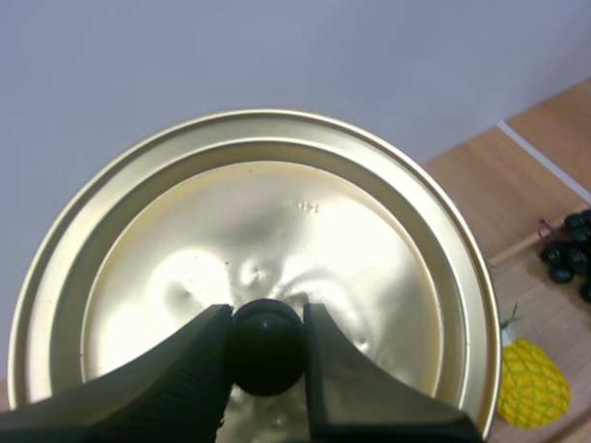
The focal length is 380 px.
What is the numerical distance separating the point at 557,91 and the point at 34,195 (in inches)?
24.66

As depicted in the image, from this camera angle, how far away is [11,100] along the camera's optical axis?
0.200m

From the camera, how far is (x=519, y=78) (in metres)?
0.442

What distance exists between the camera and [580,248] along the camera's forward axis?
13.92 inches

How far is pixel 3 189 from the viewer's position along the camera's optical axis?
0.771 feet

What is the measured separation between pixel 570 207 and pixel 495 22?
23.4 cm

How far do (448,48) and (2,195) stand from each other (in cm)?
36.3

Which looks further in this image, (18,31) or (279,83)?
(279,83)

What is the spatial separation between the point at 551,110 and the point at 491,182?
0.163 metres

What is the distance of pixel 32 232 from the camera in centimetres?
27.1

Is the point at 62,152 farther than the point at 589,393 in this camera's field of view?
No

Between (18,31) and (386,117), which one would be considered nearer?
(18,31)

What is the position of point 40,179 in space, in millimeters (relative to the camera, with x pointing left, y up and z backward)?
(161, 26, -242)

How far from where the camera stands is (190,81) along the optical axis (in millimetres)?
241

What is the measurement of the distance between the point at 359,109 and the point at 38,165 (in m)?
0.250

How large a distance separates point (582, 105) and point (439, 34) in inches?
13.21

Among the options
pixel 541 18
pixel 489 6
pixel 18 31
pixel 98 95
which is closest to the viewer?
pixel 18 31

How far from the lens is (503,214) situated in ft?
1.421

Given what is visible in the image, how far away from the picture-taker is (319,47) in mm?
269

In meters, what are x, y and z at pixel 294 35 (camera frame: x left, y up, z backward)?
(0.001, 0.124, -0.252)

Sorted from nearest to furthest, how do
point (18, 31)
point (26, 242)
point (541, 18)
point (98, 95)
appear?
point (18, 31), point (98, 95), point (26, 242), point (541, 18)

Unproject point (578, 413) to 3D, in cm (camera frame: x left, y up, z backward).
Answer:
(-24.6, -16.7, -31.6)

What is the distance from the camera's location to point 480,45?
357 millimetres
